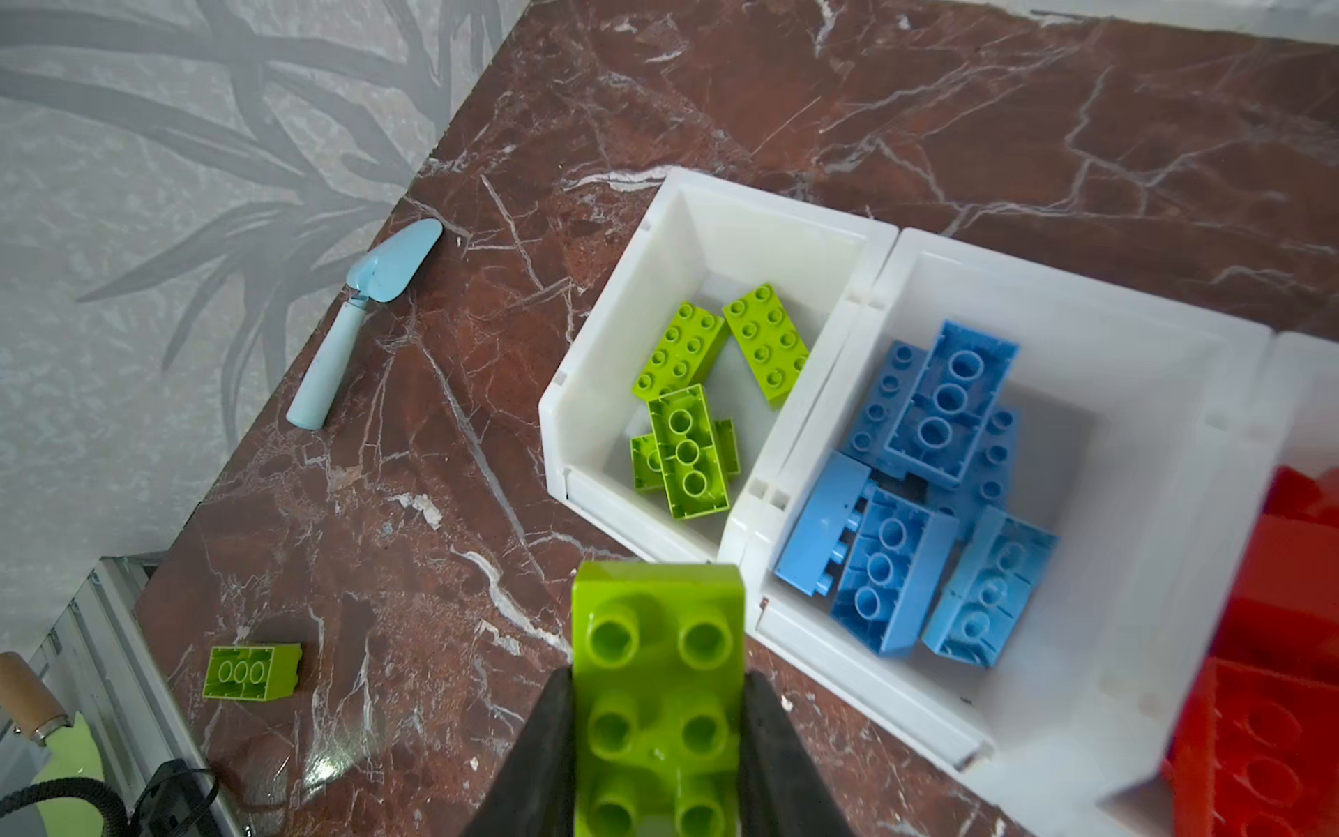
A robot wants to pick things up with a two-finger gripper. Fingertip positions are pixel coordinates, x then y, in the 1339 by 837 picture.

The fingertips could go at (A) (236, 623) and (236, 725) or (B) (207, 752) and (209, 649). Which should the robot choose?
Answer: A

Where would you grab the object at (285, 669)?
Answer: [[257, 711], [271, 628]]

